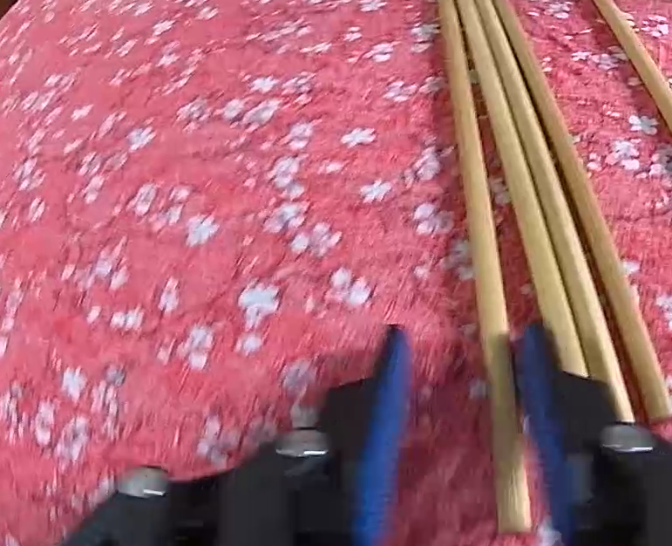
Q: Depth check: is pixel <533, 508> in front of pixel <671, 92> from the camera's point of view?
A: Yes
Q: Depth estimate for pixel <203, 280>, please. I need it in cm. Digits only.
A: 15.4
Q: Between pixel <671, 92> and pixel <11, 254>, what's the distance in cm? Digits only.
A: 24.6
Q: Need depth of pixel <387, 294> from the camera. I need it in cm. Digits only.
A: 13.8
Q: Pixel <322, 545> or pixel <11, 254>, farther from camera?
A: pixel <11, 254>
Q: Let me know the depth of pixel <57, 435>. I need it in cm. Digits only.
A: 13.9
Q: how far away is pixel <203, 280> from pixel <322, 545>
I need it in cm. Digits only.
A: 9.8
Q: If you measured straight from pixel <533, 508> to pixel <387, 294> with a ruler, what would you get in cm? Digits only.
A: 6.4
